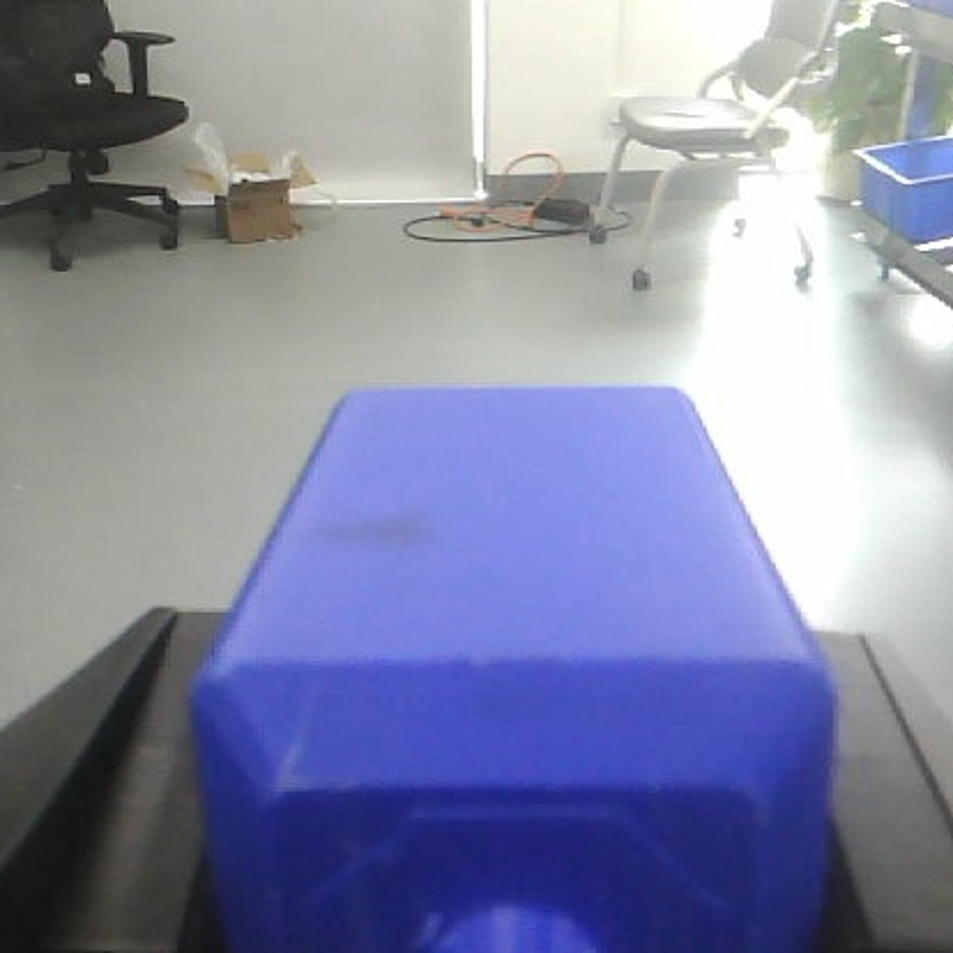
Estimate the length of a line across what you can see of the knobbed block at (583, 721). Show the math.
Actual size ≈ 4.2 cm
Endpoints: (196, 721), (834, 721)
Size in pixels = 834 − 196 = 638 px
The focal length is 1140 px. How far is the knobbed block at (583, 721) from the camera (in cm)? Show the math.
Distance = focal length × actual size ÷ size in pixels = 1140 × 4.2 ÷ 638 = 7.5 cm
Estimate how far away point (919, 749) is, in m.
0.091
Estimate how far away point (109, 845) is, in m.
0.083
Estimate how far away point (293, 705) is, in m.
0.076
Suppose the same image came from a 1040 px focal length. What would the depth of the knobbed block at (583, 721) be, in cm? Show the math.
Distance = focal length × actual size ÷ size in pixels = 1040 × 4.2 ÷ 638 = 6.8 cm
